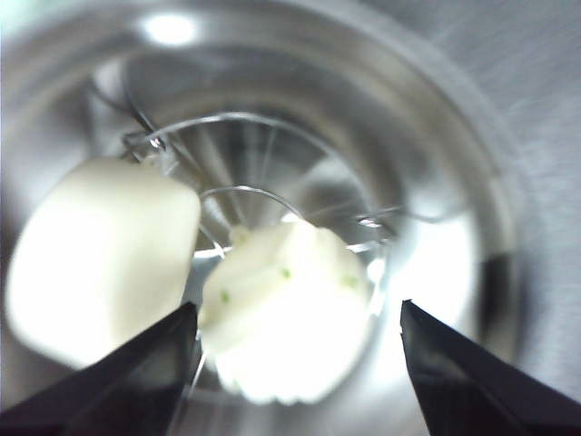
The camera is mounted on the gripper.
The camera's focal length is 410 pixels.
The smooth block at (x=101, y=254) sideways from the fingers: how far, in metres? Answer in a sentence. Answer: It comes to 0.051 meters left.
